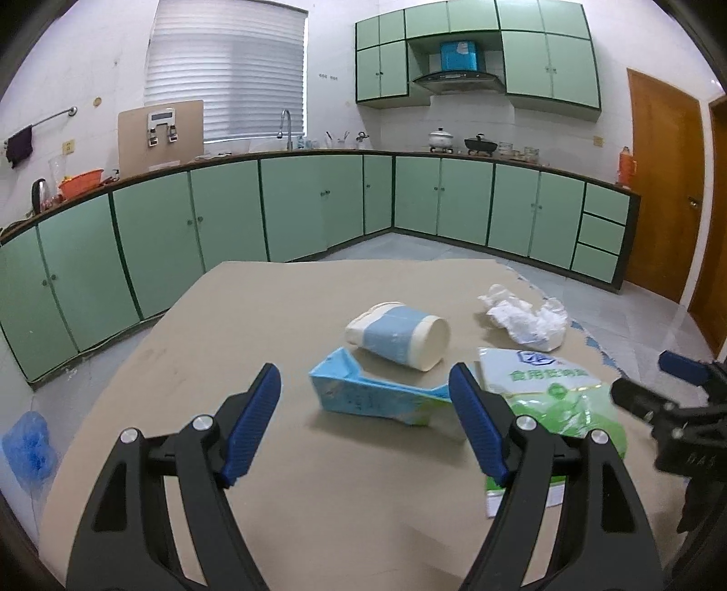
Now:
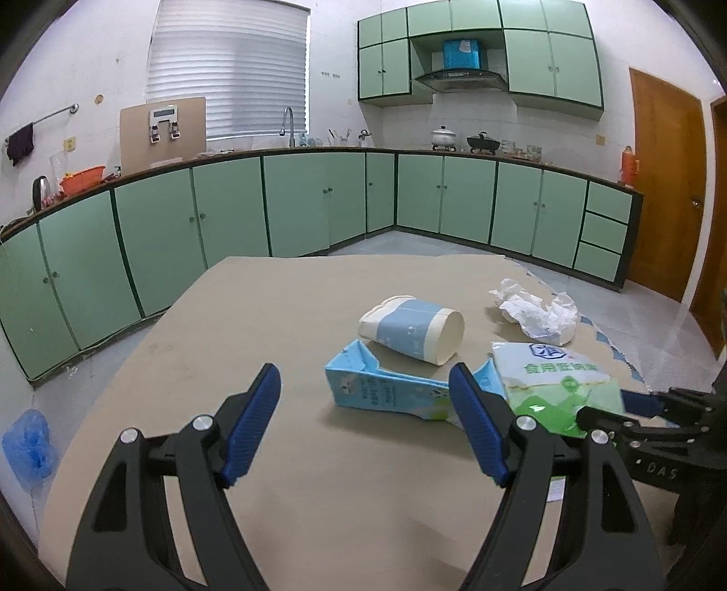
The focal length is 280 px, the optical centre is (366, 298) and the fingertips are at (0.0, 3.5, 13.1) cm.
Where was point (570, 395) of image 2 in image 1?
[557, 402]
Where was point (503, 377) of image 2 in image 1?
[488, 384]
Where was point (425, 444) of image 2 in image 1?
[408, 448]
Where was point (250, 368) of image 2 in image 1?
[245, 372]
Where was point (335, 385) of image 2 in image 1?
[320, 391]
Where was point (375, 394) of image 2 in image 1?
[358, 399]
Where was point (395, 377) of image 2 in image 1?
[376, 384]
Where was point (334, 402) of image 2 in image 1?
[321, 407]
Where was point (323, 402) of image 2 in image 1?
[311, 406]
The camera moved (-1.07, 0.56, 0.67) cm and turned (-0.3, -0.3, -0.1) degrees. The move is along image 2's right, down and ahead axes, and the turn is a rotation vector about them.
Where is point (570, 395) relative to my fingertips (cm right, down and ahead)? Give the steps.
In image 1: (557, 402)
Lens distortion: too large to triangulate
Depth ≈ 15.6 cm
Right of the camera ≈ 15.0 cm
Down from the camera ≈ 7.2 cm
Offset = (right, down, depth) − fingertips = (15.0, 7.2, 15.6) − (0.0, 3.5, 13.1) = (15.0, 3.7, 2.5) cm
Between the fingers? no
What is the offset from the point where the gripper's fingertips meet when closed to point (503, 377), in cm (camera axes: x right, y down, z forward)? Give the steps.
In image 1: (488, 384)
Lens distortion: too large to triangulate
Depth ≈ 19.7 cm
Right of the camera ≈ 10.9 cm
Down from the camera ≈ 6.3 cm
Offset = (right, down, depth) − fingertips = (10.9, 6.3, 19.7) − (0.0, 3.5, 13.1) = (10.9, 2.8, 6.6) cm
Between the fingers? no
